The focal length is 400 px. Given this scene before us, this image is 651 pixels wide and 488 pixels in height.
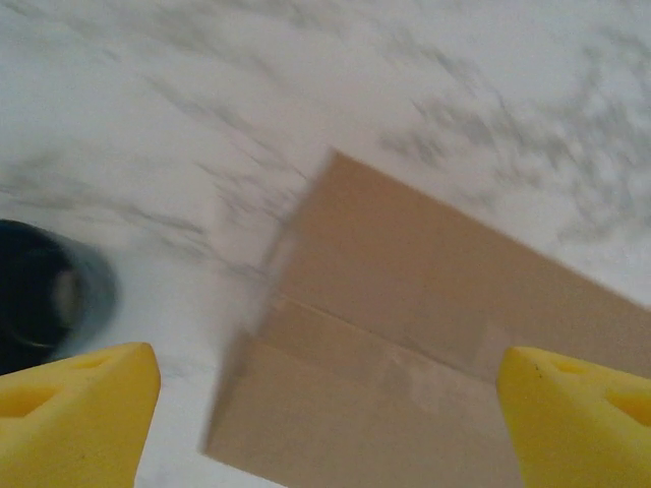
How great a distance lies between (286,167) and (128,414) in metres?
0.272

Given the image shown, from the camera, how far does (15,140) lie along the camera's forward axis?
0.294 m

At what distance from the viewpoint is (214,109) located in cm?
32.8

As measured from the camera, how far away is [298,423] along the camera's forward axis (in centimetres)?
15.5

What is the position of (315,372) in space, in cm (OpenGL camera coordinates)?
(-0.3, -5.1, -15.7)

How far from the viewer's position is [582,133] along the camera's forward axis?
1.328 feet

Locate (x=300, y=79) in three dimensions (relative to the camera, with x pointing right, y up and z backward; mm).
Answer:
(-21, 142, -346)

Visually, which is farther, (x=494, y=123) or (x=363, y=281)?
(x=494, y=123)

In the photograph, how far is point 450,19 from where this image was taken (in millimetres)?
385

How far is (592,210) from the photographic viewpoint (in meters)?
0.397

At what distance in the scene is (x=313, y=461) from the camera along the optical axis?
0.155 metres

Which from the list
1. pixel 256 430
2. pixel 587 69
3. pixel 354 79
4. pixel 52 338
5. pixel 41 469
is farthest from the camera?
pixel 587 69

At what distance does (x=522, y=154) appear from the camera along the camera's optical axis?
38.7 centimetres

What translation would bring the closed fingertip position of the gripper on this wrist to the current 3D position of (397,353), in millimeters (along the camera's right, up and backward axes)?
(29, -16, -69)

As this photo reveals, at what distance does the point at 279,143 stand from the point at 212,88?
0.071 m

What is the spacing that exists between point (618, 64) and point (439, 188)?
26.2cm

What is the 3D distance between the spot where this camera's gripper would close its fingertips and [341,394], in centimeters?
7.0

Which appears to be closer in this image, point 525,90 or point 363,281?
point 363,281

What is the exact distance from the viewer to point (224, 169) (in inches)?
12.77

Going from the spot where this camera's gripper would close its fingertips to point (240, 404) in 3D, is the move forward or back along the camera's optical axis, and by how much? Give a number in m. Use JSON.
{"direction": "forward", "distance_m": 0.057}

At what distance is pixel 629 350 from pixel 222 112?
1.030 ft

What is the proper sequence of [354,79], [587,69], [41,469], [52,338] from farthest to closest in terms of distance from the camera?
[587,69]
[354,79]
[52,338]
[41,469]

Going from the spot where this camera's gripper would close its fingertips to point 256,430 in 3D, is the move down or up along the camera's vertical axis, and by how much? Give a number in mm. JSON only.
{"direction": "down", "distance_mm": 43}

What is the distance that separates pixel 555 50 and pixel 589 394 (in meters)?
0.453

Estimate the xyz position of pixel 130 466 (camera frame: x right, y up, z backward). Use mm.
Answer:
(-42, -48, -85)

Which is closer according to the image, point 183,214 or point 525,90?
point 183,214

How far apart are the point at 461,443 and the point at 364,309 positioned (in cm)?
7.1
